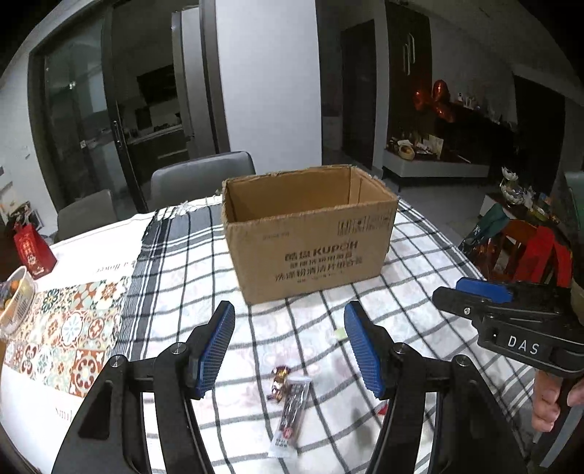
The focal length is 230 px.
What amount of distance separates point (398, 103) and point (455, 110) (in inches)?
35.31

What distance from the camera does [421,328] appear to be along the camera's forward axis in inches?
11.15

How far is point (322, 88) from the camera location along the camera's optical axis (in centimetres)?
286.5

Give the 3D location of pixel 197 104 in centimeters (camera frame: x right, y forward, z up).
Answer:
(-59.8, 115.6, 93.7)

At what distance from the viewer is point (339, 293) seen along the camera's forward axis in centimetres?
35.1

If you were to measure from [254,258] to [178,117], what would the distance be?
3.59 meters

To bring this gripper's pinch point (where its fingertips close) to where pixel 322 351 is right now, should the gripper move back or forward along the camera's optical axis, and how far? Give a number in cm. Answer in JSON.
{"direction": "forward", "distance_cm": 14.6}

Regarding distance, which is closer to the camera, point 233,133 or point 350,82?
point 233,133

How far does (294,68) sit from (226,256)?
48.89 inches

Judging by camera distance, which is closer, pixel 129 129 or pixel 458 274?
pixel 458 274

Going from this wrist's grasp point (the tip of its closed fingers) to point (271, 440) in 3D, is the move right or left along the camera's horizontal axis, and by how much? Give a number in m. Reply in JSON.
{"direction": "left", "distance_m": 0.020}

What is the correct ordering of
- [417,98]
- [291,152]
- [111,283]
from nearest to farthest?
[111,283] < [291,152] < [417,98]

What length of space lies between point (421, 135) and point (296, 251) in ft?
9.13

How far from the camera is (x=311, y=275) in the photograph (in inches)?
12.79

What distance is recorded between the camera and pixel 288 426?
0.19 m

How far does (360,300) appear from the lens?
0.34 meters

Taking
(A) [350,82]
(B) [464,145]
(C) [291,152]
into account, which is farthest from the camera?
(A) [350,82]

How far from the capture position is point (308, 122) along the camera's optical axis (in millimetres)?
1271

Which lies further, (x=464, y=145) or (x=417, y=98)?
(x=464, y=145)

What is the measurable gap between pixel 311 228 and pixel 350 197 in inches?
7.54

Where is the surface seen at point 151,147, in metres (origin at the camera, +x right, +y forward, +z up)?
(-2.026, 2.605, 1.485)

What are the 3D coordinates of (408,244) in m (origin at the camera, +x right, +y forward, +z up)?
(0.253, 0.432, 0.007)

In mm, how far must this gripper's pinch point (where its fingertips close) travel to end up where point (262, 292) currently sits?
200

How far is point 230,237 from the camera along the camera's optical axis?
0.832ft

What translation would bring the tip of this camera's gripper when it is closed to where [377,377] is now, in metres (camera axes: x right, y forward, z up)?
(0.033, -0.062, -0.013)

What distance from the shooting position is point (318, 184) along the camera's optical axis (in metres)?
0.39

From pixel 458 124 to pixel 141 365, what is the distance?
11.186 ft
